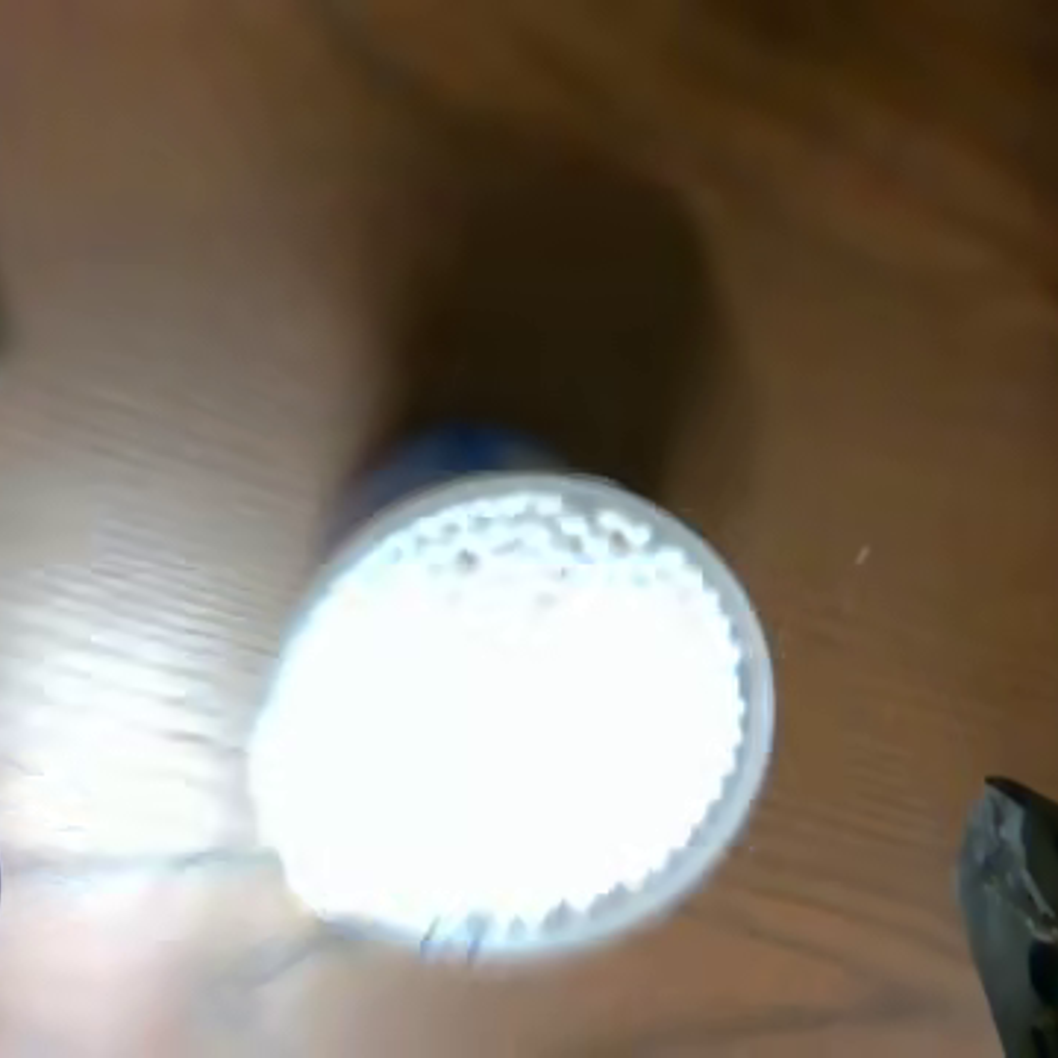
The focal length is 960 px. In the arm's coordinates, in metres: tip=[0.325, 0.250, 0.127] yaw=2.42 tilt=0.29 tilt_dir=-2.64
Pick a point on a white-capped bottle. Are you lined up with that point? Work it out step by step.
White-capped bottle: pixel (512, 721)
Spot straight below the gripper: (425, 696)
Offset right in the image ≈ 0.014 m
Offset up in the image ≈ -0.004 m
Image right, in the arm's axes = (cos(yaw), sin(yaw)) = (cos(2.42), sin(2.42)) = (-0.751, 0.661)
Image up, in the arm's axes = (-sin(yaw), cos(yaw)) = (-0.661, -0.751)
Move = offset right · image right + offset up · image up = 0.014 · (-0.751, 0.661) + (-0.004) · (-0.661, -0.751) = (-0.008, 0.012) m
Target = tip + move = (0.325, 0.250) + (-0.008, 0.012) = (0.317, 0.262) m
Length of the move = √((-0.008)² + 0.012²) = 0.014 m
Lined up (within 0.02 m)? 0.014 < 0.02, so yes
